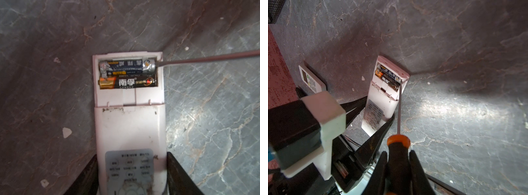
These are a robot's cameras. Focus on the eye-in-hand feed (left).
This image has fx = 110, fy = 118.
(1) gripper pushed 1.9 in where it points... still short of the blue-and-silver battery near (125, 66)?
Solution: No.
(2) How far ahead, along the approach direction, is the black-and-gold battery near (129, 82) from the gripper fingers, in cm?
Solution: That'd be 1.7 cm.
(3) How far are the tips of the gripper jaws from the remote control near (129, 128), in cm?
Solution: It's 3.3 cm.
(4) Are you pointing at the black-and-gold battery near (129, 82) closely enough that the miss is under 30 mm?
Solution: No.
